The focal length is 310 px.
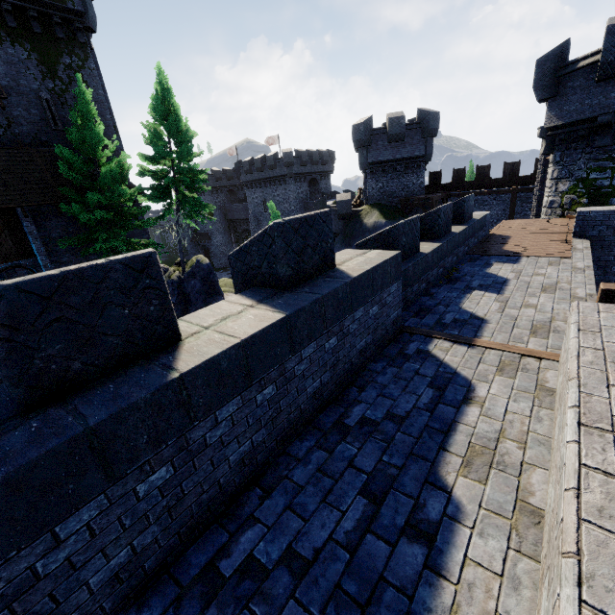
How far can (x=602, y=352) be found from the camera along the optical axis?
3326 mm

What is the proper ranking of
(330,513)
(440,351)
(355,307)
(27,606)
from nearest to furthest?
(27,606) → (330,513) → (355,307) → (440,351)

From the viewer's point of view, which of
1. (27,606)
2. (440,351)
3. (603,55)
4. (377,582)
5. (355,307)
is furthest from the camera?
(603,55)

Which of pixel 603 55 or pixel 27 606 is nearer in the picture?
pixel 27 606

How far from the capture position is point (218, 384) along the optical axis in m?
2.98

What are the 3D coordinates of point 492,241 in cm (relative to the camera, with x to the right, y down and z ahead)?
(770, -274, 1280)

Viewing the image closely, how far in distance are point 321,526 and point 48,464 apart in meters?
2.35

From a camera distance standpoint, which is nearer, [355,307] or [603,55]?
[355,307]

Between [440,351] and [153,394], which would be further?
[440,351]

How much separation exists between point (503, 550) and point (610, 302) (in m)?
5.59

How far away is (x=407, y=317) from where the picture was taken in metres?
7.09

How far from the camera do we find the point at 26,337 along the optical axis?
230 cm

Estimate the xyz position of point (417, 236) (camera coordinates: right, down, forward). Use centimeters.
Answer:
(291, -187, 813)

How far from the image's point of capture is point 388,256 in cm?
568

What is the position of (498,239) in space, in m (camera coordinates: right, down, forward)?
(8.06, -2.86, 12.99)

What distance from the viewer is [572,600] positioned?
1511mm

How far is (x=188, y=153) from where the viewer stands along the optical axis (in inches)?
813

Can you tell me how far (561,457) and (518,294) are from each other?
6.21 meters

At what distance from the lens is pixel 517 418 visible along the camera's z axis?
3963 millimetres

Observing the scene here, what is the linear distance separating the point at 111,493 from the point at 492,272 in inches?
402

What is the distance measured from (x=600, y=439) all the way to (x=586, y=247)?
11589 millimetres

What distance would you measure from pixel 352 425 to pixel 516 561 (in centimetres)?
205

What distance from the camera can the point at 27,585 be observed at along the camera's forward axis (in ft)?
6.58
